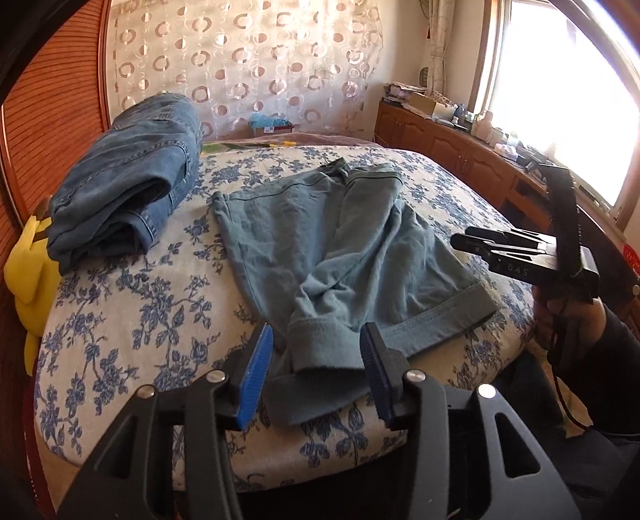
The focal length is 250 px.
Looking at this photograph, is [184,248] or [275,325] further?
[184,248]

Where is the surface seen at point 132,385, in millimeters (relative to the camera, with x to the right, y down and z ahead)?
(-131, 84, 120)

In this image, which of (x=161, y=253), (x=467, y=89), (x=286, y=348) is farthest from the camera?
(x=467, y=89)

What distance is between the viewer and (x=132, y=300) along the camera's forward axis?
0.169m

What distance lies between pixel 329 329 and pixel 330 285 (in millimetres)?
48

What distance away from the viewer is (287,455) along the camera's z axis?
0.111m

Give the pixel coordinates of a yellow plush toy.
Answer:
(30, 276)

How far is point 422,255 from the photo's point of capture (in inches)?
8.55

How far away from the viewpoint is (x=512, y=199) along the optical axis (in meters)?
1.018

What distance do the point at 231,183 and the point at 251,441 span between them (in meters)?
0.317

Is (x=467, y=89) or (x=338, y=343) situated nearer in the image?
(x=338, y=343)

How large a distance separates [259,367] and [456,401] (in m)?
0.073

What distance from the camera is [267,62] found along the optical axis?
143.0cm

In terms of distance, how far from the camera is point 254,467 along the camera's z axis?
0.337 feet

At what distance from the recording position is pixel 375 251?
0.686 feet

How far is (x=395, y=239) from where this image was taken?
226 millimetres

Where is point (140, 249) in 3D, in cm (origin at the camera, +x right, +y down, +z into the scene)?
(-17.9, -1.7, 20.0)

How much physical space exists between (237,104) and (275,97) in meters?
0.323
